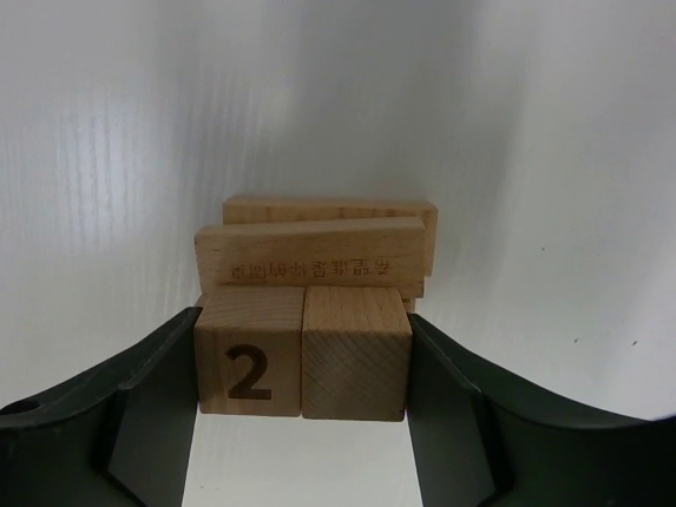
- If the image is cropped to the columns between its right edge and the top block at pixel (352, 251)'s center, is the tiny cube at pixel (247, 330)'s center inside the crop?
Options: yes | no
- no
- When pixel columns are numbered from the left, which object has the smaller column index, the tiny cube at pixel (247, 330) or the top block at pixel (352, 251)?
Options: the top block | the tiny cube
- the tiny cube
